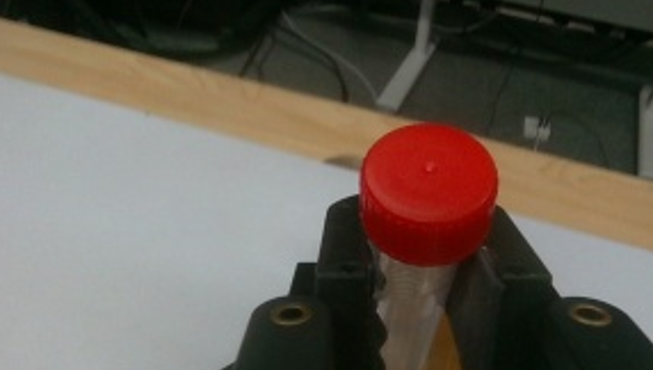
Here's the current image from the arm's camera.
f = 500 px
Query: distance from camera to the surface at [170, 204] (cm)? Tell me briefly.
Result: Seen from the camera, the surface at [170, 204] lies at a depth of 30.8 centimetres.
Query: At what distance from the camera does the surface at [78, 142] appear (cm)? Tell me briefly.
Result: The surface at [78, 142] appears at a camera distance of 34.9 centimetres.
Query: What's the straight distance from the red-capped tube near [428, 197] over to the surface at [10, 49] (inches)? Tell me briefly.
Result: The straight-line distance between the red-capped tube near [428, 197] and the surface at [10, 49] is 20.3 inches.
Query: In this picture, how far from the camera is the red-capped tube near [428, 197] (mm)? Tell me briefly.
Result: From the viewpoint of this photo, the red-capped tube near [428, 197] is 77 millimetres away.
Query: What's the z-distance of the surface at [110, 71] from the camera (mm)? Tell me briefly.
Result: The depth of the surface at [110, 71] is 453 millimetres.
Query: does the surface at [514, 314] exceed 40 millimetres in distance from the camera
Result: Yes
